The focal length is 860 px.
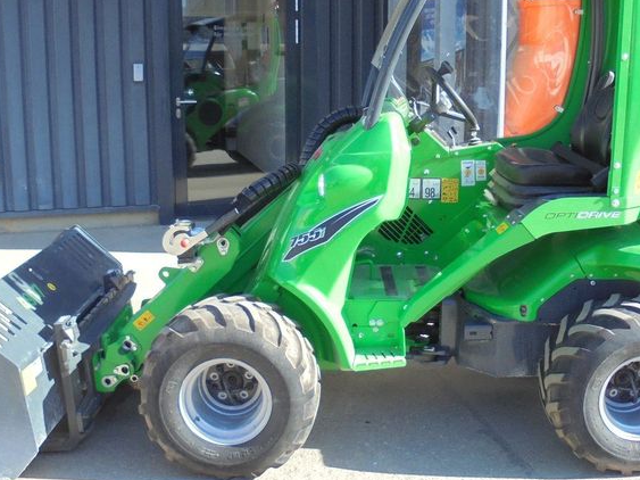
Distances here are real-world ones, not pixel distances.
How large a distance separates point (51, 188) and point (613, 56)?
18.1 feet

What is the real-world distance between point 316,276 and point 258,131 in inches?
200

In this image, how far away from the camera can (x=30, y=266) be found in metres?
4.35

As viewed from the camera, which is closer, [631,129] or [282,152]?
[631,129]

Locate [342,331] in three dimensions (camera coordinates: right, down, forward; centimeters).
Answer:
(10, 38, 361)

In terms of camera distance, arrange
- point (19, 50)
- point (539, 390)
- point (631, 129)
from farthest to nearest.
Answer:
point (19, 50) > point (539, 390) > point (631, 129)

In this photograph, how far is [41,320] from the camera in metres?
3.92

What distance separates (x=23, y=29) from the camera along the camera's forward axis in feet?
25.0

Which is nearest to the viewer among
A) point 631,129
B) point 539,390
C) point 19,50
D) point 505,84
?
point 631,129

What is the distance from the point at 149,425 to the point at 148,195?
4.71m

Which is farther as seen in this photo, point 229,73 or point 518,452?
point 229,73

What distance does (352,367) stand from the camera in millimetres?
3673

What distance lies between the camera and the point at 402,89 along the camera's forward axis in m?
4.08

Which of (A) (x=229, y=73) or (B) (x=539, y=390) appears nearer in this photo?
(B) (x=539, y=390)

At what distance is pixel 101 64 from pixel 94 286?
3808mm

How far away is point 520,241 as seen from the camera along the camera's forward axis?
357 centimetres

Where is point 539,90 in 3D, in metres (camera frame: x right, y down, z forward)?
(1.21, -0.82, 4.65)

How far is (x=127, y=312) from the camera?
4283 mm

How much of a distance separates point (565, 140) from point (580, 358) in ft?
4.07

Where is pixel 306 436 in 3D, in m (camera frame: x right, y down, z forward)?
(-0.06, 0.82, 3.67)

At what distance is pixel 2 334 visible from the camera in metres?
3.59

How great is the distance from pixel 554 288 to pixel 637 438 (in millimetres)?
722

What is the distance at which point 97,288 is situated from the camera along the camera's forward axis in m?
4.55
